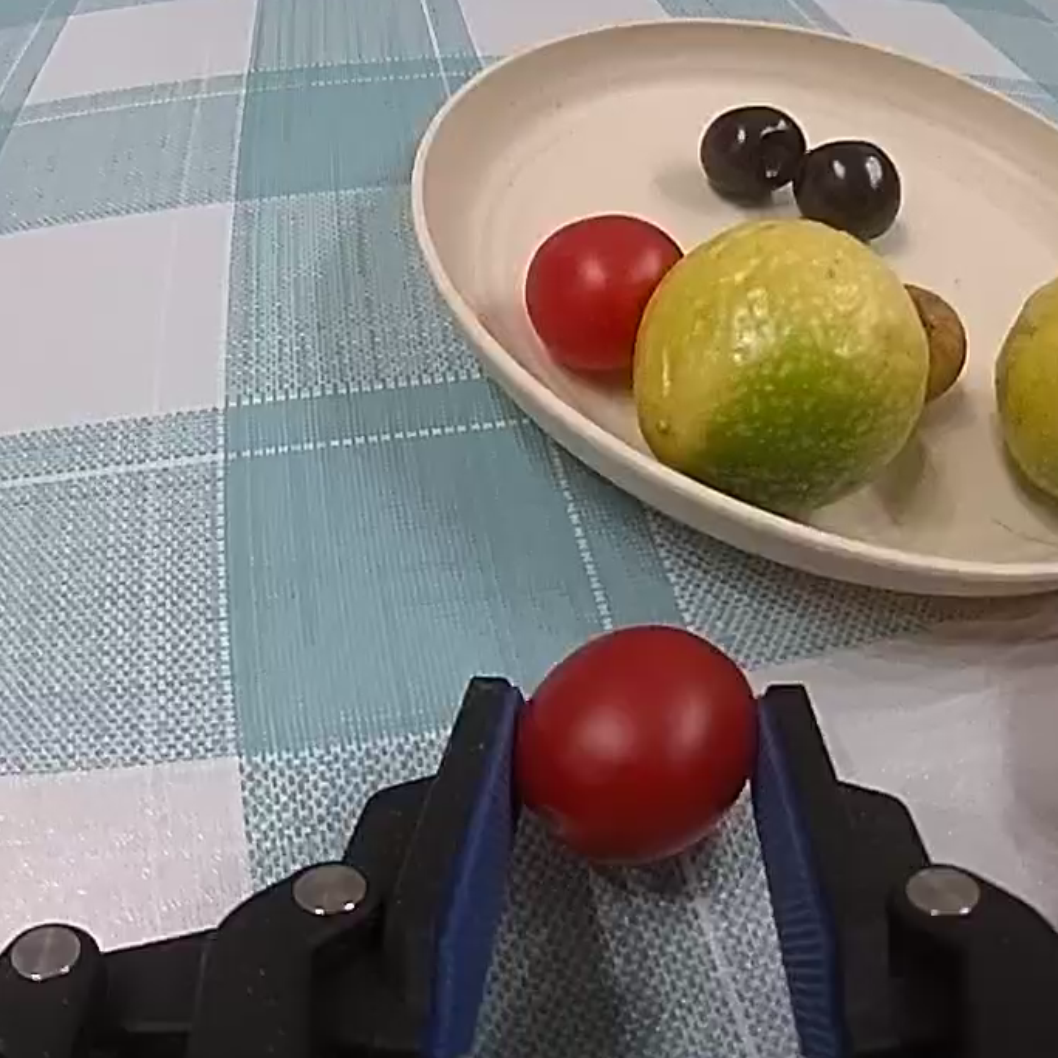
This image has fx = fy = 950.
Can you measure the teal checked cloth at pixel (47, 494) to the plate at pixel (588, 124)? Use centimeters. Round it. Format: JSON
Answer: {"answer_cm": 16}
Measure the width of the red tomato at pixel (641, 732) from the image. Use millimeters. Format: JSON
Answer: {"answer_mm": 27}
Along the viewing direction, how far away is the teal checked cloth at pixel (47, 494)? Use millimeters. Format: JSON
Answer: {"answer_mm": 151}
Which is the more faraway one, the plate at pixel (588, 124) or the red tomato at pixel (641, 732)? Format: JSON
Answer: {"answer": "plate"}
